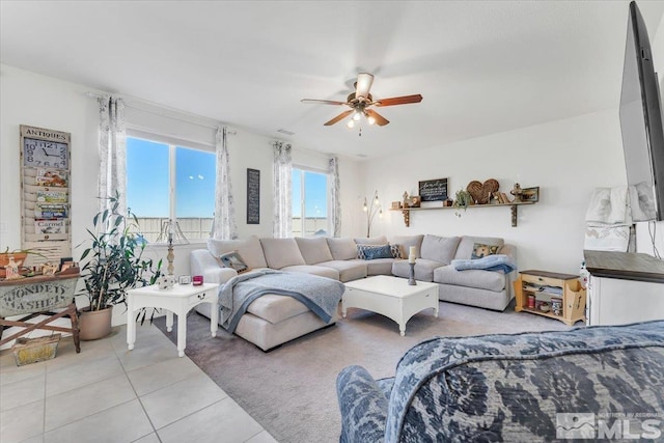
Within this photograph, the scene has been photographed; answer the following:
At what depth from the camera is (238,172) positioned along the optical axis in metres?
4.30

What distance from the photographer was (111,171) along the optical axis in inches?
123

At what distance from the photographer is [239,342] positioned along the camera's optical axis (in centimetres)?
263

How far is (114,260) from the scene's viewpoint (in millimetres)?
2828

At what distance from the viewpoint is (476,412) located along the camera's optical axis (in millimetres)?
362

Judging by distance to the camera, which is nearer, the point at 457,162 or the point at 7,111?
the point at 7,111

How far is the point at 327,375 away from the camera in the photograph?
6.81ft

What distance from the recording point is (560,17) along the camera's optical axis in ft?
6.40

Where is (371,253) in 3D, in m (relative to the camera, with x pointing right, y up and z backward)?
(0.72, -0.58, -5.09)

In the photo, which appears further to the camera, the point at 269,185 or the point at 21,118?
the point at 269,185

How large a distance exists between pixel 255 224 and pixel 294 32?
298 centimetres

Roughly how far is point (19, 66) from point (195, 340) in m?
3.04

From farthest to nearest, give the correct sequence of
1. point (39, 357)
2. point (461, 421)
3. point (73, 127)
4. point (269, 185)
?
point (269, 185) → point (73, 127) → point (39, 357) → point (461, 421)

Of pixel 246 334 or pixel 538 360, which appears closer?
pixel 538 360

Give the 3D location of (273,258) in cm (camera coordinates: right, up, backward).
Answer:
(-87, -55, -416)

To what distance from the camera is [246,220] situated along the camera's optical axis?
4395 millimetres

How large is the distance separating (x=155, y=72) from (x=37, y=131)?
4.20 feet

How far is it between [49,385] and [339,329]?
226cm

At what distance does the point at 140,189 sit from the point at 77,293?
1.31m

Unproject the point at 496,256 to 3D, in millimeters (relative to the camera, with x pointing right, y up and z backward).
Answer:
(2208, -474, -3768)

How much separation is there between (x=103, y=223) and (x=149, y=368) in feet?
5.97

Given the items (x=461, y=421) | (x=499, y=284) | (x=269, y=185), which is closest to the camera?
(x=461, y=421)

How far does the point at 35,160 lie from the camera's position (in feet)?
8.88
